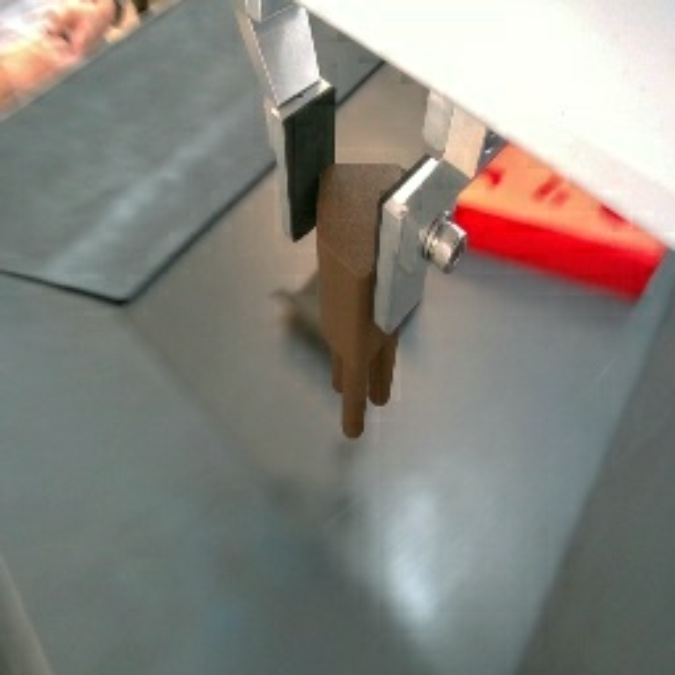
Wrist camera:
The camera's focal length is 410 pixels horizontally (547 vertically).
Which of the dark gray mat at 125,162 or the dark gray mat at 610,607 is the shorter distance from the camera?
The dark gray mat at 610,607
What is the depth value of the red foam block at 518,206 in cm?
About 44.8 cm
